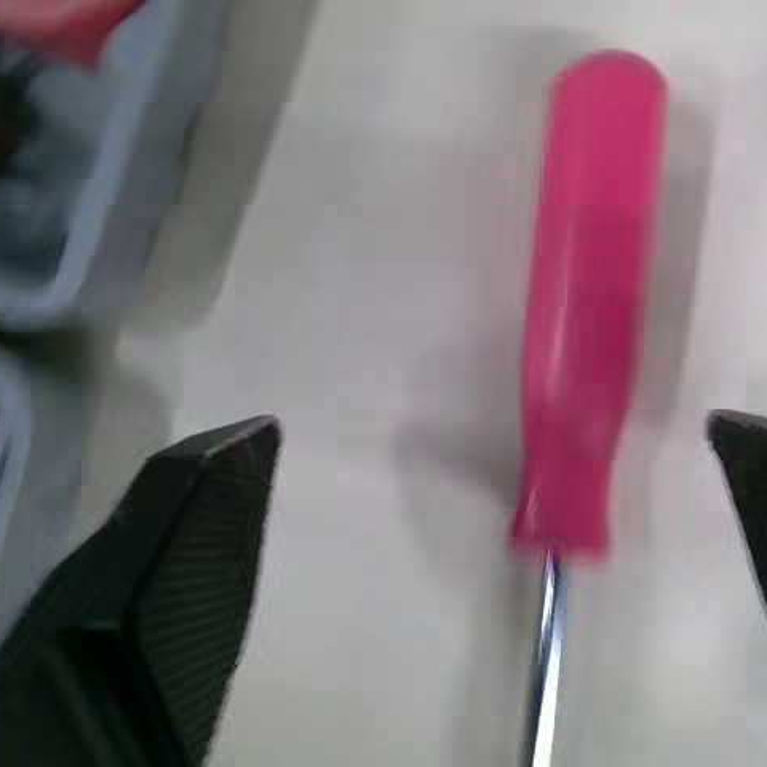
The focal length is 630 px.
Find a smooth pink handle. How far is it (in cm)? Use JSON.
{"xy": [608, 103], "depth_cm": 10.8}
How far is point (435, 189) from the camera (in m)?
0.131
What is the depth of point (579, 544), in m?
0.106
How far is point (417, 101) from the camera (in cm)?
13.2
